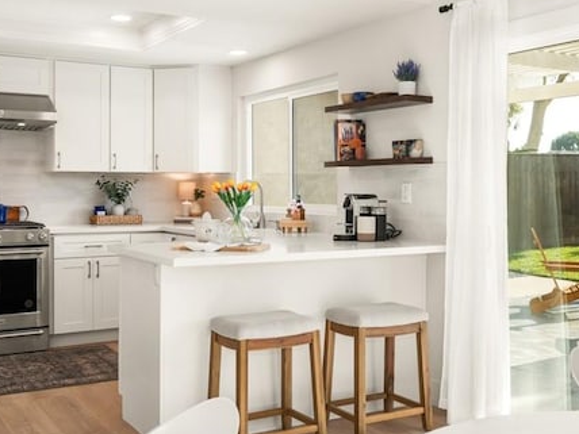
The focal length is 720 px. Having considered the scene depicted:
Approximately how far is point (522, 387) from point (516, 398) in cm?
7

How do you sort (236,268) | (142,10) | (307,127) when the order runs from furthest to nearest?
(307,127)
(142,10)
(236,268)

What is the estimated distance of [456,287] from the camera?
12.5 ft

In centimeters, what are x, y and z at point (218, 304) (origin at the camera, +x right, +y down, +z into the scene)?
(-35, 43, 351)

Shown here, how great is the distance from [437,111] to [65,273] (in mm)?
3209

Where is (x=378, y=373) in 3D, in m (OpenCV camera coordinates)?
(0.49, 0.87, 4.04)

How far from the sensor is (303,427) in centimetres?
339

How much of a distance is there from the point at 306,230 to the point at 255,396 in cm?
191

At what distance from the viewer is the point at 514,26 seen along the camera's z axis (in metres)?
3.64

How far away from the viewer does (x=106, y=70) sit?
6.05 metres

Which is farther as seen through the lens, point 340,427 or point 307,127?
point 307,127

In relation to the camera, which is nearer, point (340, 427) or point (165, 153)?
point (340, 427)

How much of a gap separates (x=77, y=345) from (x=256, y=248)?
9.43ft

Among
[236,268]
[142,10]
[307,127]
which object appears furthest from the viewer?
[307,127]

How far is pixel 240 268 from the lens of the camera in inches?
141

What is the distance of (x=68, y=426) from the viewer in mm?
3752

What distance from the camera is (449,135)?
385cm

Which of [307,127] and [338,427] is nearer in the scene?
[338,427]

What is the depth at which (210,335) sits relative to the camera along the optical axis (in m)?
3.48

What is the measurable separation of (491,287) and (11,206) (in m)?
4.13

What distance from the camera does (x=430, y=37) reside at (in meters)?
4.15

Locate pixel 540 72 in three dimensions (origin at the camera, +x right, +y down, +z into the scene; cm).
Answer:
(127, -74, 362)

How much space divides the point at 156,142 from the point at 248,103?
881mm
